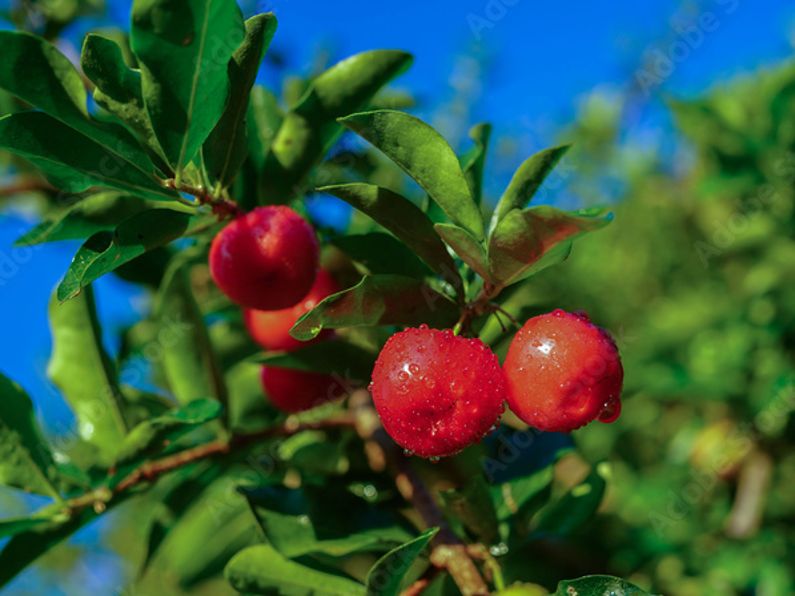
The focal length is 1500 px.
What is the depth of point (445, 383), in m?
0.24
